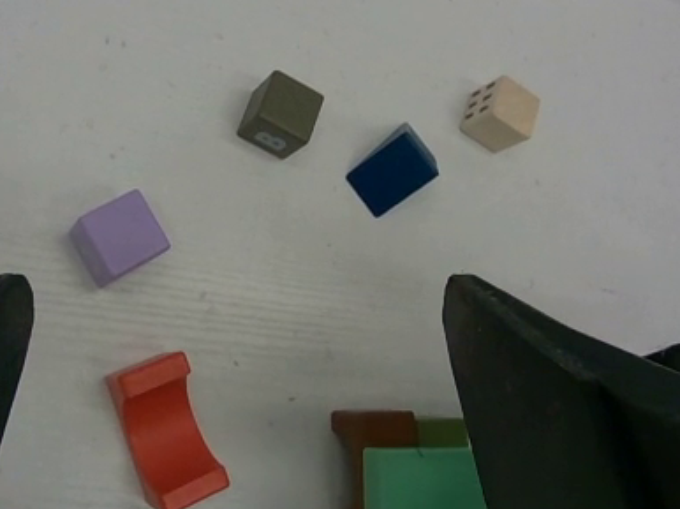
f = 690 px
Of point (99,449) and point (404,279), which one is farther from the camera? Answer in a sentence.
The more distant is point (404,279).
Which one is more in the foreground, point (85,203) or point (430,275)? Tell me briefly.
Closer: point (85,203)
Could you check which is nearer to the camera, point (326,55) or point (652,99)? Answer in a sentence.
Point (326,55) is in front.
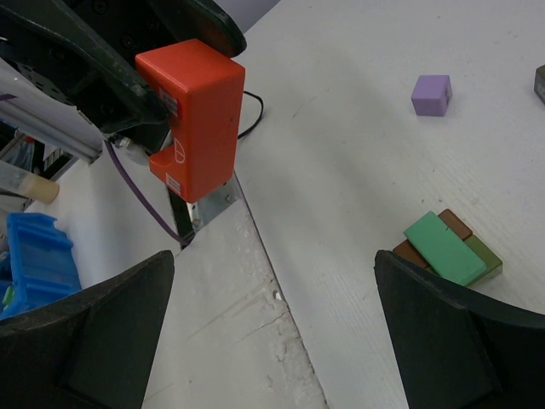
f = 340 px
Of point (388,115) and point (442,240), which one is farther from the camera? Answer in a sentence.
The more distant is point (388,115).
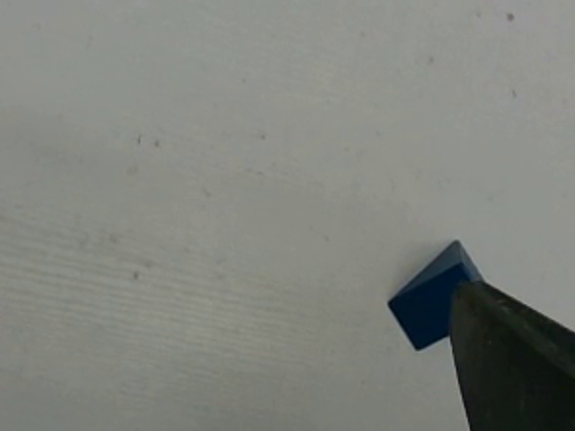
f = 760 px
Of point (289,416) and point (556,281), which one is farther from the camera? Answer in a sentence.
The more distant is point (556,281).
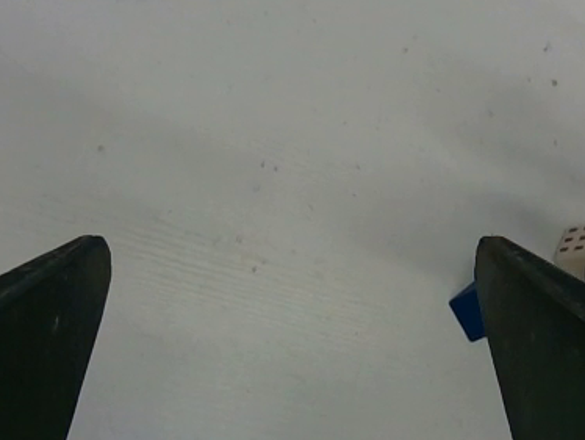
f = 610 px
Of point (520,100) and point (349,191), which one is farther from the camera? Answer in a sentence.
The more distant is point (520,100).
